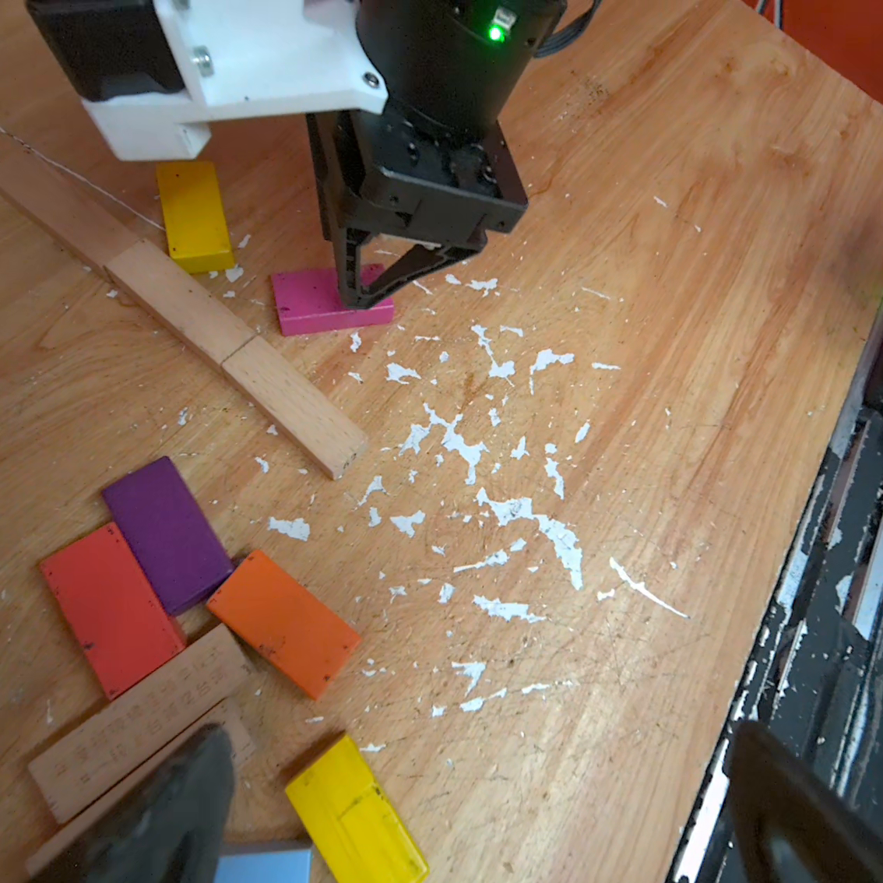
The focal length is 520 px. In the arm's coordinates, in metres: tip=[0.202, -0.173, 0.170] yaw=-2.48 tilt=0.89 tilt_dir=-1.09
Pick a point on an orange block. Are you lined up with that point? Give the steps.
Orange block: at (262, 605)
Where the gripper would land, going straight down: (407, 713)
Offset right in the image ~ -0.065 m
Offset up in the image ~ 0.040 m
Image right, in the arm's axes = (cos(yaw), sin(yaw)) = (cos(-2.48), sin(-2.48)) = (-0.789, -0.614)
Image up, in the arm's axes = (-sin(yaw), cos(yaw)) = (0.614, -0.789)
Move = offset right * image right + offset up * image up = -0.065 * (-0.789, -0.614) + 0.040 * (0.614, -0.789) = (0.076, 0.008) m
New position = tip + move = (0.202, -0.173) + (0.076, 0.008) = (0.278, -0.165) m
Length of the move = sqrt(0.076**2 + 0.008**2) = 0.076 m
Lined up (within 0.02 m)? 0.076 >= 0.02, so no
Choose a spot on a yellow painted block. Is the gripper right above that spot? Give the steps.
Yellow painted block: at (375, 861)
Where the gripper would land, going straight down: (407, 713)
Offset right in the image ~ -0.011 m
Offset up in the image ~ -0.048 m
Image right, in the arm's axes = (cos(yaw), sin(yaw)) = (cos(-2.48), sin(-2.48)) = (-0.789, -0.614)
Image up, in the arm's axes = (-sin(yaw), cos(yaw)) = (0.614, -0.789)
Move = offset right * image right + offset up * image up = -0.011 * (-0.789, -0.614) + (-0.048) * (0.614, -0.789) = (-0.021, 0.045) m
New position = tip + move = (0.202, -0.173) + (-0.021, 0.045) = (0.181, -0.128) m
Length of the move = sqrt((-0.021)**2 + 0.045**2) = 0.050 m
Lined up (within 0.02 m)? 0.050 >= 0.02, so no
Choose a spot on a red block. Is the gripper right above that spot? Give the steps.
Red block: at (126, 634)
Where the gripper would land, going straight down: (407, 713)
Offset right in the image ~ -0.115 m
Offset up in the image ~ 0.029 m
Image right, in the arm's axes = (cos(yaw), sin(yaw)) = (cos(-2.48), sin(-2.48)) = (-0.789, -0.614)
Image up, in the arm's axes = (-sin(yaw), cos(yaw)) = (0.614, -0.789)
Move = offset right * image right + offset up * image up = -0.115 * (-0.789, -0.614) + 0.029 * (0.614, -0.789) = (0.109, 0.048) m
New position = tip + move = (0.202, -0.173) + (0.109, 0.048) = (0.311, -0.125) m
Length of the move = sqrt(0.109**2 + 0.048**2) = 0.119 m
Lined up (within 0.02 m)? 0.119 >= 0.02, so no
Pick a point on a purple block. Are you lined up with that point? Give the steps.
Purple block: at (153, 504)
Where the gripper would land, going straight down: (407, 713)
Offset right in the image ~ -0.117 m
Offset up in the image ~ 0.080 m
Image right, in the arm's axes = (cos(yaw), sin(yaw)) = (cos(-2.48), sin(-2.48)) = (-0.789, -0.614)
Image up, in the arm's axes = (-sin(yaw), cos(yaw)) = (0.614, -0.789)
Move = offset right * image right + offset up * image up = -0.117 * (-0.789, -0.614) + 0.080 * (0.614, -0.789) = (0.141, 0.009) m
New position = tip + move = (0.202, -0.173) + (0.141, 0.009) = (0.343, -0.164) m
Length of the move = sqrt(0.141**2 + 0.009**2) = 0.141 m
Lined up (within 0.02 m)? 0.141 >= 0.02, so no
